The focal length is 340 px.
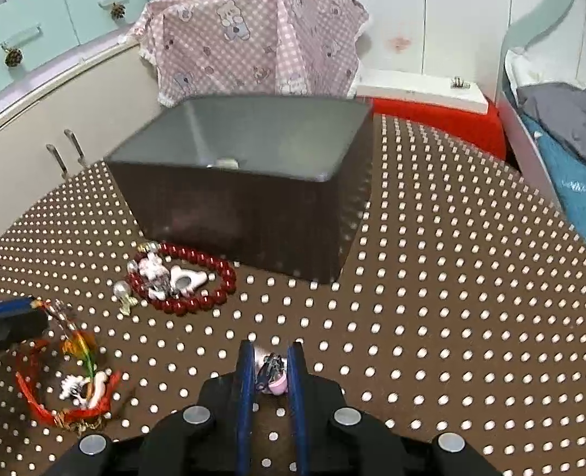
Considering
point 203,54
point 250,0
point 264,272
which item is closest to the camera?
point 264,272

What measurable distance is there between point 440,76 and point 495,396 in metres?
1.596

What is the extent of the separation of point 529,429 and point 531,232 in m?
0.137

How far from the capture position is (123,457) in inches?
2.31

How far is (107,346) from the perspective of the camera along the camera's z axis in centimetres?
16.0

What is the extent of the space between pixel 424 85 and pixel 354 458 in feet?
4.808

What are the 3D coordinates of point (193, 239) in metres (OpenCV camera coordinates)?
(-0.060, 0.000, 0.197)

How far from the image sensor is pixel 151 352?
157 millimetres

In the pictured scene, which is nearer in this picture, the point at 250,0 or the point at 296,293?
the point at 296,293

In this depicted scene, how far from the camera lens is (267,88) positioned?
0.909 meters

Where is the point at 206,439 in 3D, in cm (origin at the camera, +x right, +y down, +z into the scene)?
(-2.0, 4.7, 6.7)

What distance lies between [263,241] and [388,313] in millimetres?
74

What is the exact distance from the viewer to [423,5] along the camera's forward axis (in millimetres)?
1141

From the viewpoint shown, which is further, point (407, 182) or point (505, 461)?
point (407, 182)

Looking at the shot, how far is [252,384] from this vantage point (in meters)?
0.093

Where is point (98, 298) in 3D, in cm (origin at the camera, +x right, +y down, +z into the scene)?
(-12.3, 3.7, 18.6)

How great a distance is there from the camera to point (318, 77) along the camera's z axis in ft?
3.209

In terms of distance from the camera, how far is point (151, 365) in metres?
0.152

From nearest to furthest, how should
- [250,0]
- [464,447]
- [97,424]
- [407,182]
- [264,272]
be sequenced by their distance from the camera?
[464,447] → [97,424] → [264,272] → [407,182] → [250,0]

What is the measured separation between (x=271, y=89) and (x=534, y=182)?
0.848 meters

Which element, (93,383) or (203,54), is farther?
(203,54)

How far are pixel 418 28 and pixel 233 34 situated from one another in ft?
2.969

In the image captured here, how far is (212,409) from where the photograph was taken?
0.078 metres
